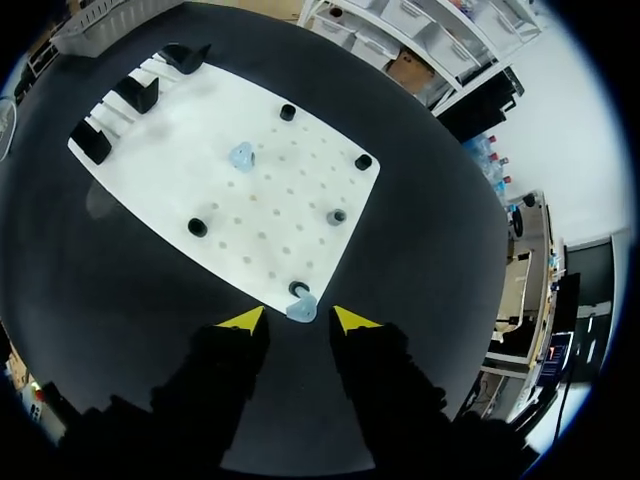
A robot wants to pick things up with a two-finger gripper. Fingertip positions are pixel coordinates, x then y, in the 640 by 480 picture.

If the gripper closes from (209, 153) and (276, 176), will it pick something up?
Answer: Yes

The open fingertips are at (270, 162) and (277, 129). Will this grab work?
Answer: No

